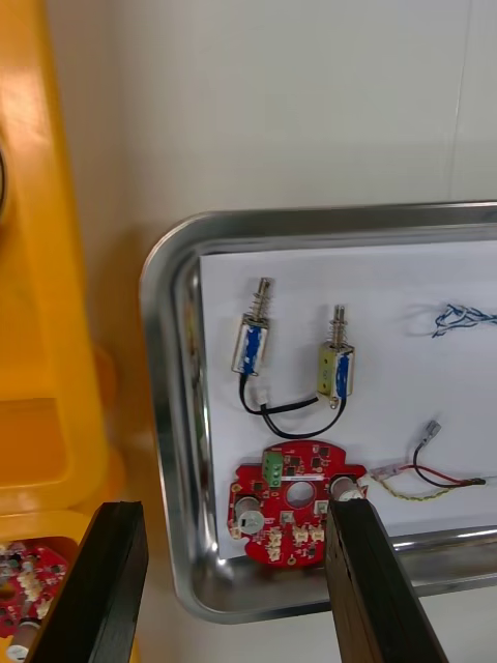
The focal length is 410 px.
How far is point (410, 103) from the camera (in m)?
0.20
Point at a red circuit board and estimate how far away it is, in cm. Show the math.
Pixel: (287, 535)
Edge pixels: (257, 559), (316, 441)
Apparent size = √((316 - 257)² + (559 - 441)²) = 132 px
Physical size ≈ 8.9 cm
Depth = focal length × physical size / apparent size = 410 × 8.9 / 132 = 27.6 cm
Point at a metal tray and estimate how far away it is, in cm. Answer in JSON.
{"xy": [170, 291], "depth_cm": 19.4}
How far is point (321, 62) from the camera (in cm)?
19.2
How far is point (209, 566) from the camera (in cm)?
26.8
